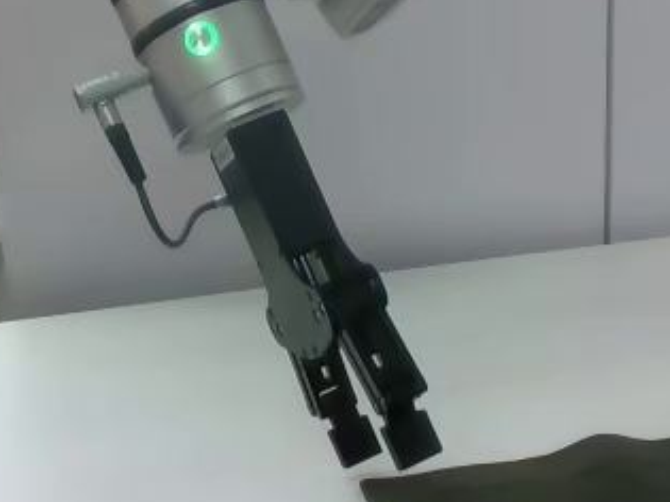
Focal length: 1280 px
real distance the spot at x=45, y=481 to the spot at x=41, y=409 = 3.4 in
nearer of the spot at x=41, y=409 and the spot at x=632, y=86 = the spot at x=41, y=409
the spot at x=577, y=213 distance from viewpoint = 34.5 in
